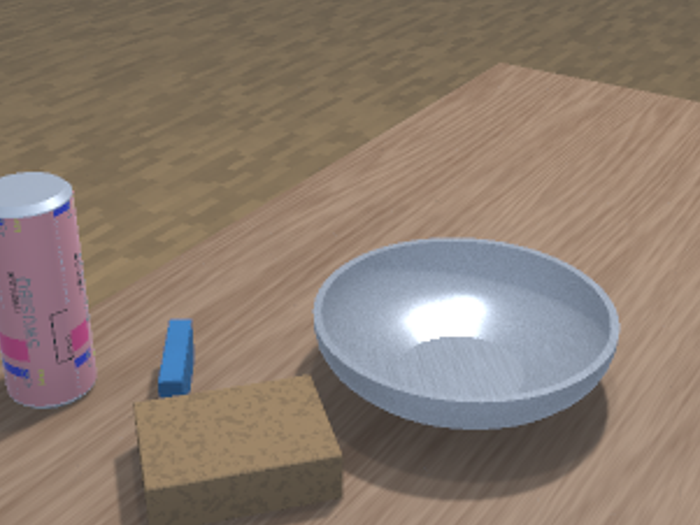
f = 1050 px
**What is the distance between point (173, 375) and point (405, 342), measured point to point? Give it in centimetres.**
15.7 centimeters

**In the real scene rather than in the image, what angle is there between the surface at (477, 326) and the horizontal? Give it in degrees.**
20°

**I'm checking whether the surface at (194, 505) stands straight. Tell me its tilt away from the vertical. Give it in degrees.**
0°

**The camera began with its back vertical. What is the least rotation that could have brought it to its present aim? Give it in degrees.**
30°

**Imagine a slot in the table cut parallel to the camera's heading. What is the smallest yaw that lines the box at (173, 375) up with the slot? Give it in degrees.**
3°

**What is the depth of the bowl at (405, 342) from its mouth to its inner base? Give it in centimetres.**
4.5 centimeters

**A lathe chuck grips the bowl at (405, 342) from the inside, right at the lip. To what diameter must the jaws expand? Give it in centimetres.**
17.3 centimeters

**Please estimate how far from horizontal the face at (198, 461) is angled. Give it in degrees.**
0°

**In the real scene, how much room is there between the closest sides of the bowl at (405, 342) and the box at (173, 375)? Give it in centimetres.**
7.7 centimeters

